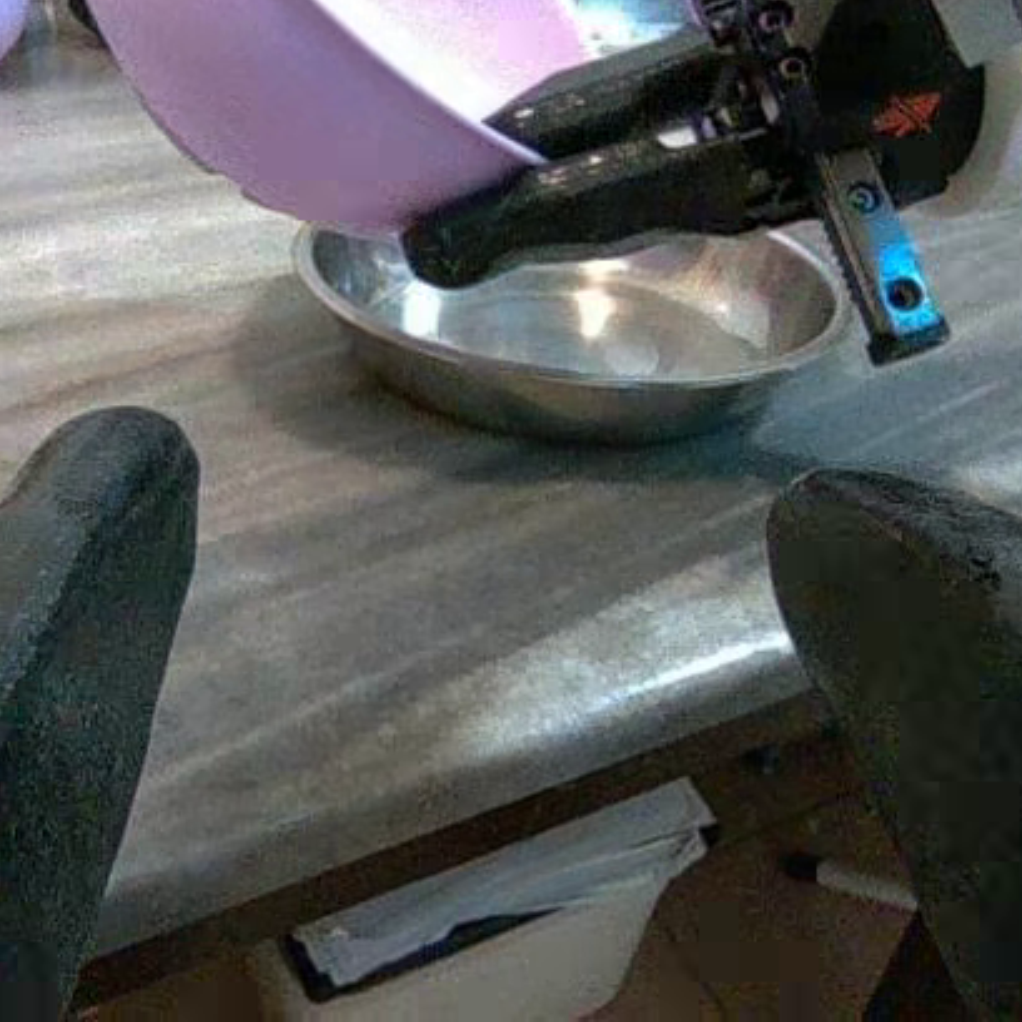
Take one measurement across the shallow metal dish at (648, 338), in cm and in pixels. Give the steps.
Real size: about 12.2 cm
Opposite edges: (350, 335), (834, 340)
Size in the image = sqrt((834 - 350)^2 + (340 - 335)^2) = 484 px
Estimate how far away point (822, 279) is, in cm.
28.9
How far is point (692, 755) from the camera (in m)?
0.198
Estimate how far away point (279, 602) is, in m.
0.201
